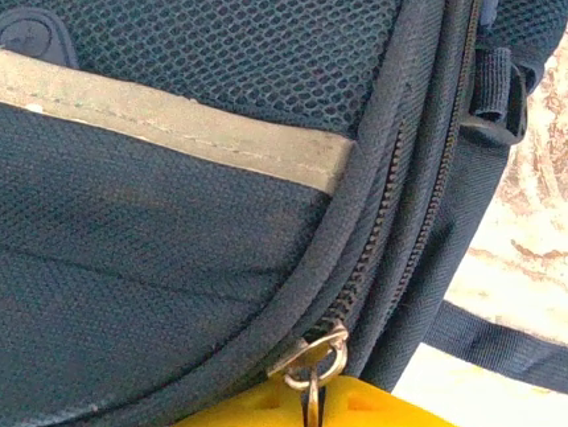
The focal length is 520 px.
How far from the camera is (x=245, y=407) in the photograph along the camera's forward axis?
0.258 ft

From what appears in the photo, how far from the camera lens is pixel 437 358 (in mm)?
256

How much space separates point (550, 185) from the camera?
0.943 ft

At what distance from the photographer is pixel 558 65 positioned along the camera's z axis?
30.1 cm

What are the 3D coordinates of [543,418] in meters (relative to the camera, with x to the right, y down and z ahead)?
(0.135, 0.107, 0.265)

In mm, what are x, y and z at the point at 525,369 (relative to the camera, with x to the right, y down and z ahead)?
(126, 81, 267)

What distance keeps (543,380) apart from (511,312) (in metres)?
0.04

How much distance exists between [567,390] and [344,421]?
0.25 meters

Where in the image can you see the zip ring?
(320, 366)

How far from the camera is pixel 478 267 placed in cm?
26.9

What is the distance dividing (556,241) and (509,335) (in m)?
0.06

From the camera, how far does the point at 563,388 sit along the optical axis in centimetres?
27.1

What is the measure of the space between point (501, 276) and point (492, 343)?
35mm

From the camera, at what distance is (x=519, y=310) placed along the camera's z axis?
271mm

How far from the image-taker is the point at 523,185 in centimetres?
28.3
